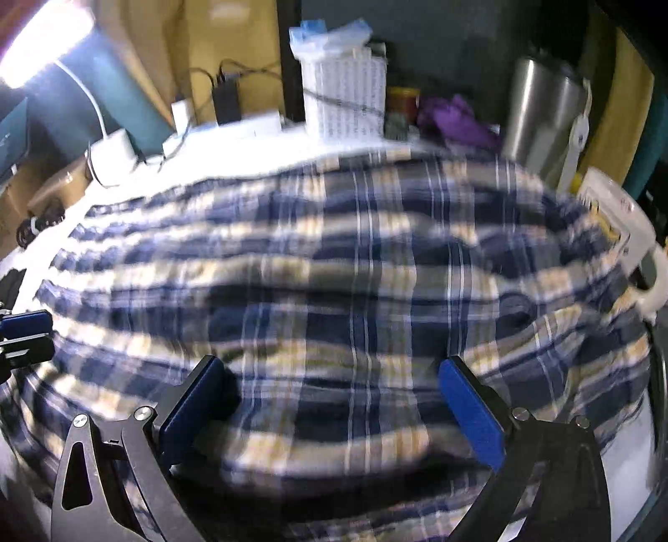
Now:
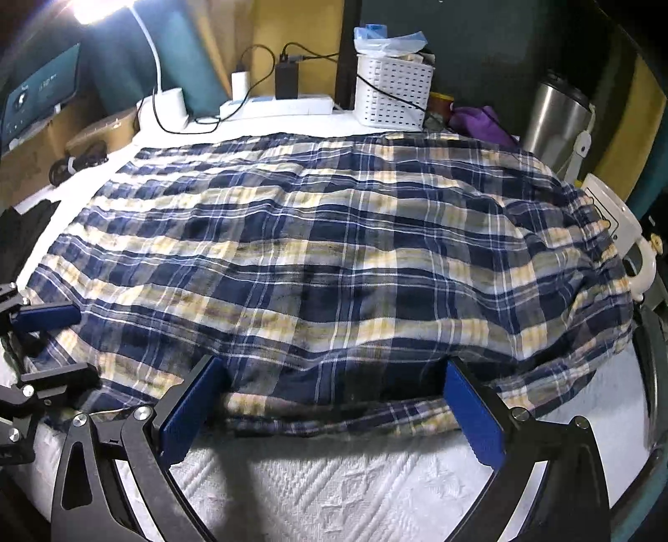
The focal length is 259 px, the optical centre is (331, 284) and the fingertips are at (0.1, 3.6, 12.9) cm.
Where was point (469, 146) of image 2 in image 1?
[426, 163]
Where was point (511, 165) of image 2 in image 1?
[485, 180]
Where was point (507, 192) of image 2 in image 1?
[482, 218]
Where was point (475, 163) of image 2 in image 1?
[435, 185]
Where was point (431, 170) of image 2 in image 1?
[371, 206]
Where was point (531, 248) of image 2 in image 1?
[509, 319]
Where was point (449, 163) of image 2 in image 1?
[398, 190]
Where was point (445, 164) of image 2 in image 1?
[394, 193]
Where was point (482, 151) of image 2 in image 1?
[444, 167]
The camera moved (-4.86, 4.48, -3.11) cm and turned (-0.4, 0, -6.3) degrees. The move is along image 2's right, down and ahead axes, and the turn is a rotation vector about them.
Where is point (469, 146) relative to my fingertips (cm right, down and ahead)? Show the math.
Same point in image 1: (426, 163)
Lens distortion: too large to triangulate
Estimated depth: about 17.0 cm
Right of the camera: about 11.5 cm
Down from the camera: about -11.6 cm
From the fingertips = (right, down, depth) - fingertips = (11.5, -11.6, 17.0) - (0.1, 3.6, 12.9) = (11.4, -15.2, 4.1) cm
Between the fingers? no
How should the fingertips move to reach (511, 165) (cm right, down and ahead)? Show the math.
Same point in image 1: (485, 180)
Lens distortion: too large to triangulate
Estimated depth: about 15.1 cm
Right of the camera: about 14.2 cm
Down from the camera: about -9.5 cm
From the fingertips = (right, down, depth) - fingertips = (14.2, -9.5, 15.1) - (0.1, 3.6, 12.9) = (14.1, -13.1, 2.2) cm
Between the fingers? no
